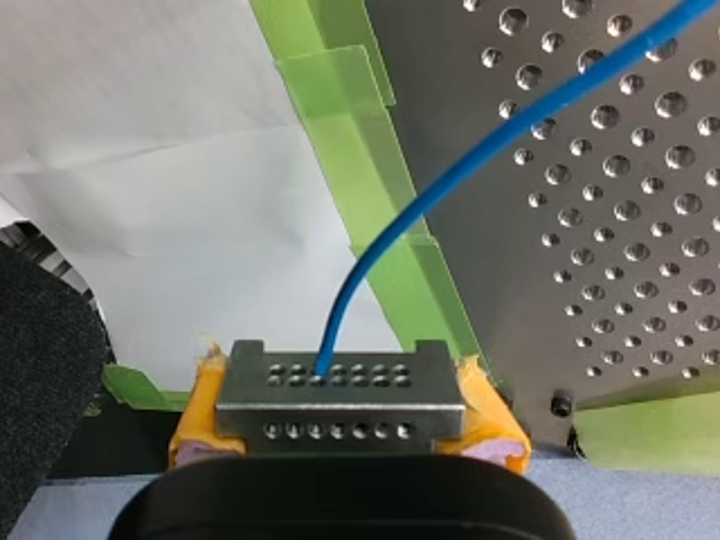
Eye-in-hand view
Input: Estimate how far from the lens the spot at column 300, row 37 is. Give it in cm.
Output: 25 centimeters.
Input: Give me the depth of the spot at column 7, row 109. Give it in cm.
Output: 37 centimeters.
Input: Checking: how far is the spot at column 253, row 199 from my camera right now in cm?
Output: 33 centimeters.
